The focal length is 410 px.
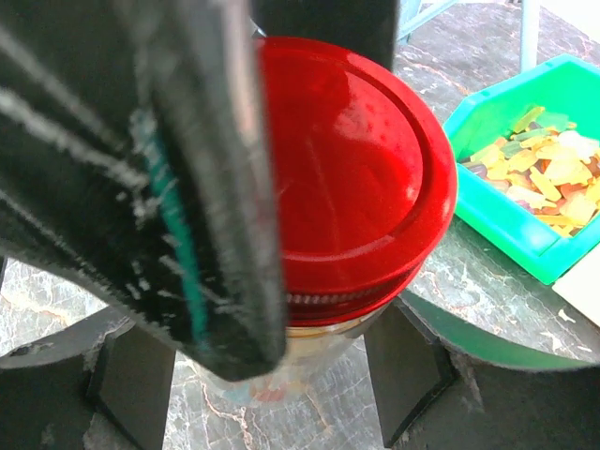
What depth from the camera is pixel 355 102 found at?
85 mm

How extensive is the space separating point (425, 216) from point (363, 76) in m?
0.04

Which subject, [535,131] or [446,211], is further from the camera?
[535,131]

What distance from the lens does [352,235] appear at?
68 millimetres

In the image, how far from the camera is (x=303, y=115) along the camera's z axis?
3.23 inches

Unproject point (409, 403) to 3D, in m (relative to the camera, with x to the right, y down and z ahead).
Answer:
(0.025, 0.041, 0.095)

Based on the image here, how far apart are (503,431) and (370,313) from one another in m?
0.03

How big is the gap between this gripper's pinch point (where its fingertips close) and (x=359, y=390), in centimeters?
11.4

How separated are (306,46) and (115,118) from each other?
66 mm

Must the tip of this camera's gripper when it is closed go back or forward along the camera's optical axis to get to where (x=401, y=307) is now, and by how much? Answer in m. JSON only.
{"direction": "back", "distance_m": 0.046}

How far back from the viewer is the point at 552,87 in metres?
0.36

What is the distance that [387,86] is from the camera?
0.09 m

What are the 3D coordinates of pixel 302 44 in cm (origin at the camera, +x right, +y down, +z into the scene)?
(0.0, -4.0, 9.0)

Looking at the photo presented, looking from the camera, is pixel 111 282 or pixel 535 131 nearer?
pixel 111 282

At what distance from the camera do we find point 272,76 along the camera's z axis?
0.281 ft

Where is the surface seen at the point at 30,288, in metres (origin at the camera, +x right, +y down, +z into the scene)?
(-0.164, 0.039, 0.237)

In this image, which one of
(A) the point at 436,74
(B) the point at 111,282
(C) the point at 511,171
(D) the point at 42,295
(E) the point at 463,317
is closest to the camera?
(B) the point at 111,282

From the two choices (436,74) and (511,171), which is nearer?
(511,171)

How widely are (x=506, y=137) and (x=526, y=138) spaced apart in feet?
0.05

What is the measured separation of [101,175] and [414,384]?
8.0 centimetres

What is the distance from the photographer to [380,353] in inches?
4.66

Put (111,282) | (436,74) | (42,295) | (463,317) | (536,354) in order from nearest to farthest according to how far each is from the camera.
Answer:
(111,282) < (536,354) < (42,295) < (463,317) < (436,74)

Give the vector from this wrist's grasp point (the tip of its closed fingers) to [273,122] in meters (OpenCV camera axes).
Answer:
(0.004, -0.038, -0.068)

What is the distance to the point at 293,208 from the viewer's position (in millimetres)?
70

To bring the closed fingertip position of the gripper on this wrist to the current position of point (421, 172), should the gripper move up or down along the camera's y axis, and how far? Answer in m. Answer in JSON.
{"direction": "up", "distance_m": 0.027}

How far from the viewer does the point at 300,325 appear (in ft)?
0.23
